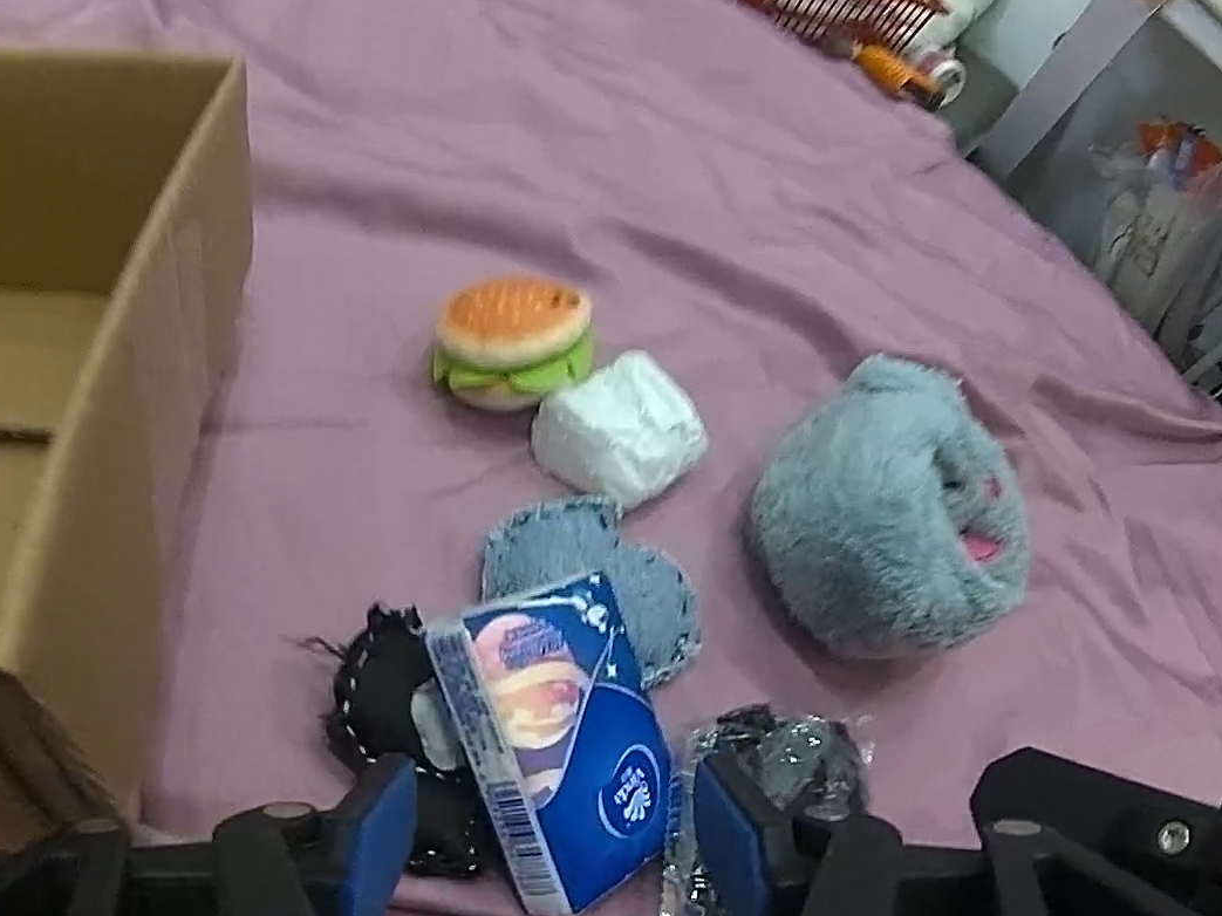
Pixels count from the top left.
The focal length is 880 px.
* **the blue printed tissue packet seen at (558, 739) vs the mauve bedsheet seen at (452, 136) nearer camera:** blue printed tissue packet
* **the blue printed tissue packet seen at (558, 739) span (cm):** 6.7
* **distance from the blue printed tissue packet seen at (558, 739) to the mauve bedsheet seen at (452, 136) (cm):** 27.0
